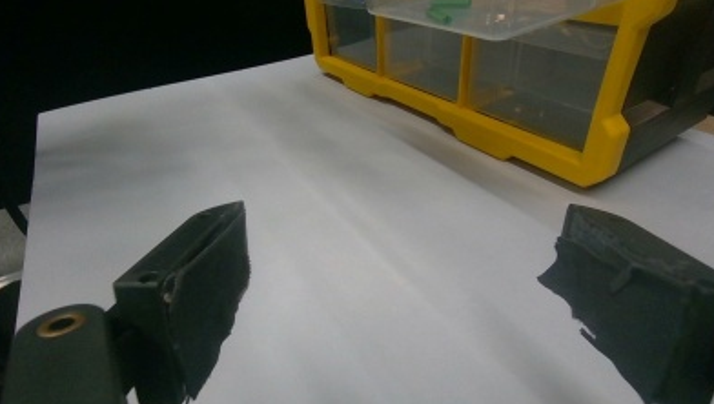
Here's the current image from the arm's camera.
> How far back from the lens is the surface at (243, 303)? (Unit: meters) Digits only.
0.217
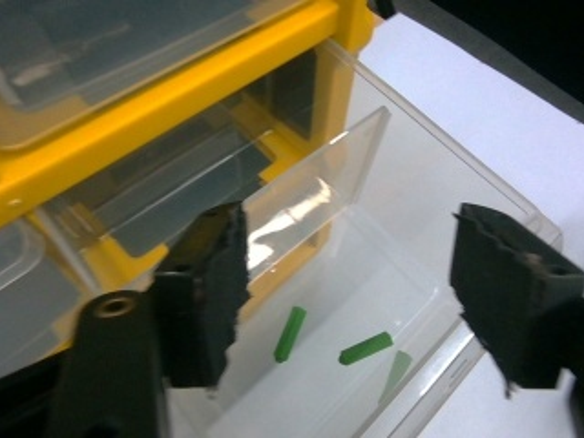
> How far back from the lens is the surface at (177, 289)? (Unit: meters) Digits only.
0.069
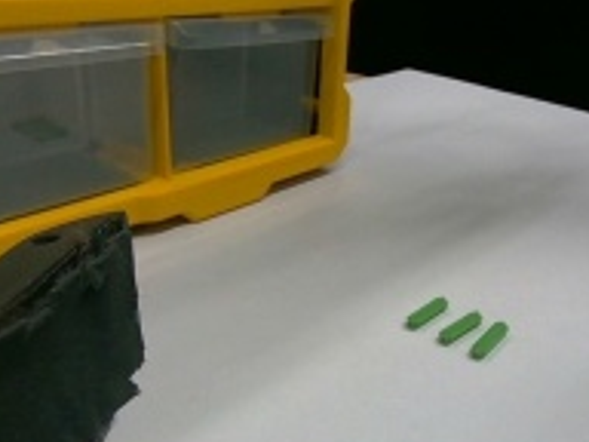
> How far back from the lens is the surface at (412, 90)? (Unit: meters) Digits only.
0.650
